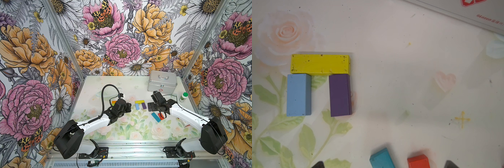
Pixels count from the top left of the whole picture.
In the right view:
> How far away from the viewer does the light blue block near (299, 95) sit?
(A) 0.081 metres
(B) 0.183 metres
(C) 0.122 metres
B
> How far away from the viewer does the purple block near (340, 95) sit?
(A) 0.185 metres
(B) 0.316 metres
A
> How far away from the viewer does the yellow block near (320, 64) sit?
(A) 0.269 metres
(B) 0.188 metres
B
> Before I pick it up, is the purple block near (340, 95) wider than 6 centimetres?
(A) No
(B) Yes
A
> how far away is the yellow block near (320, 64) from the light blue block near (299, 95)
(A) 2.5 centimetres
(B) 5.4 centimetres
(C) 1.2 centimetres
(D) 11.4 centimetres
B
